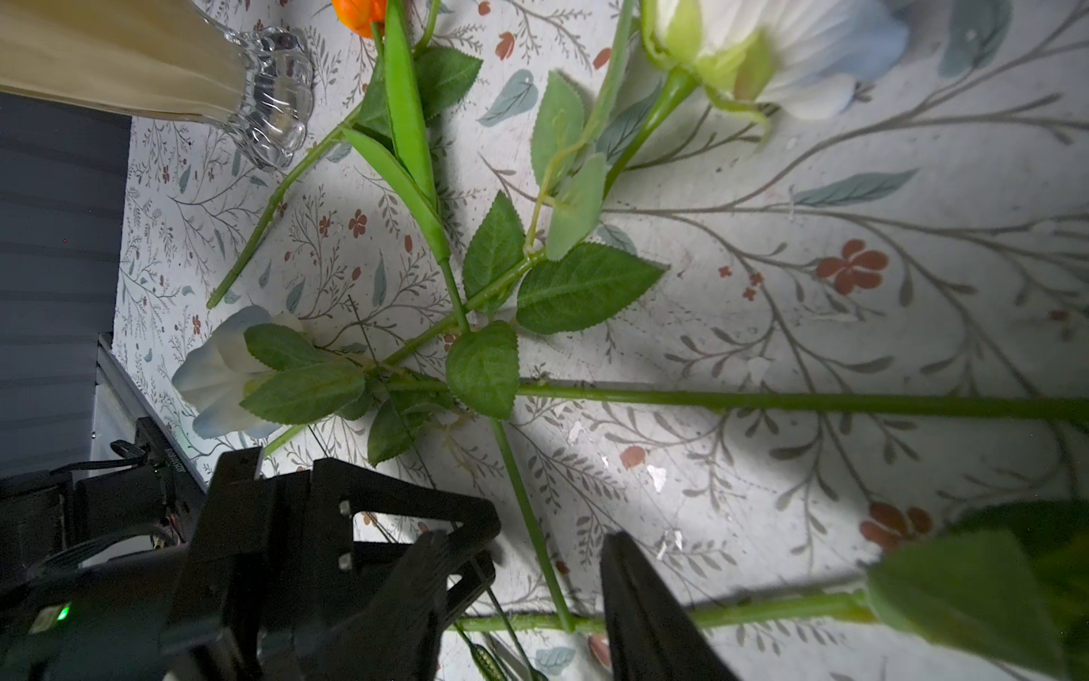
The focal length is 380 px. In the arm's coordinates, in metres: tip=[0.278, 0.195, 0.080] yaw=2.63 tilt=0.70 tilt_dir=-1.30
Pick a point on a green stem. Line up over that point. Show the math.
Green stem: at (530, 518)
Spot straight below the gripper: (618, 468)
Offset right in the picture ≈ -0.039 m
Offset up in the picture ≈ -0.026 m
Picture right, in the arm's axes = (cos(yaw), sin(yaw)) = (cos(2.63), sin(2.63)) = (-0.872, 0.490)
Picture up, in the arm's axes = (-sin(yaw), cos(yaw)) = (-0.490, -0.872)
Move = offset right × picture right + offset up × picture up = -0.039 × (-0.872, 0.490) + (-0.026) × (-0.490, -0.872) = (0.047, 0.004) m
New position = tip + move = (0.278, 0.195) + (0.047, 0.004) = (0.325, 0.199) m
Length of the move = √(0.047² + 0.004²) = 0.047 m
Lined up to begin with (within 0.02 m)? 0.047 ≥ 0.02, so no
